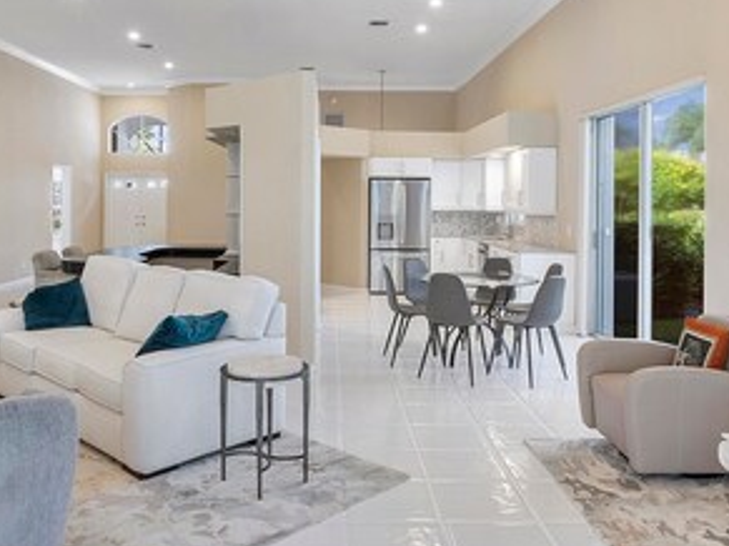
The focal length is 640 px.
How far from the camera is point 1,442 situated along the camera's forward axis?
215 centimetres

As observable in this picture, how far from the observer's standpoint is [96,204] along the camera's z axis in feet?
40.2

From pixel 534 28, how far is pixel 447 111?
422 centimetres

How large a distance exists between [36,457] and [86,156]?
35.4 ft

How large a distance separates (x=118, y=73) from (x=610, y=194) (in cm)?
852

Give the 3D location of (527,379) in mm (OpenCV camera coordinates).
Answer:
(1318, 824, 5435)

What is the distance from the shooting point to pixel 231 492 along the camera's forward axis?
3.31m

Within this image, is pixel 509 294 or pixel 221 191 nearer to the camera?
pixel 509 294

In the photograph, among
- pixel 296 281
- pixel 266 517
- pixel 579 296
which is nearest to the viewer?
pixel 266 517

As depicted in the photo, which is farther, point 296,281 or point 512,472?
point 296,281

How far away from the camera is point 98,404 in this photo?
3657mm

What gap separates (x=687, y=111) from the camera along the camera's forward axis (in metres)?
5.05

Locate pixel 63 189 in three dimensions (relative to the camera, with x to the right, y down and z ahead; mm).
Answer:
(-5404, -1561, 11248)

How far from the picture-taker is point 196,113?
11.1 meters

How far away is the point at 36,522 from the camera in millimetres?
2304

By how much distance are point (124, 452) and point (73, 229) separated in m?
9.41

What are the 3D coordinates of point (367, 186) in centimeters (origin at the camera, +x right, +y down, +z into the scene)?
(2, -139, 983)

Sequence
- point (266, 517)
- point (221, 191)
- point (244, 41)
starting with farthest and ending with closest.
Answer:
point (221, 191)
point (244, 41)
point (266, 517)

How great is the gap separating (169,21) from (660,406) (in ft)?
22.3

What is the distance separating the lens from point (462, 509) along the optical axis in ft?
10.6

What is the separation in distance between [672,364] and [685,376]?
544 millimetres

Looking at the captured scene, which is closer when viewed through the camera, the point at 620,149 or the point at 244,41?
the point at 620,149

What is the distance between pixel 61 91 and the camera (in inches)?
422
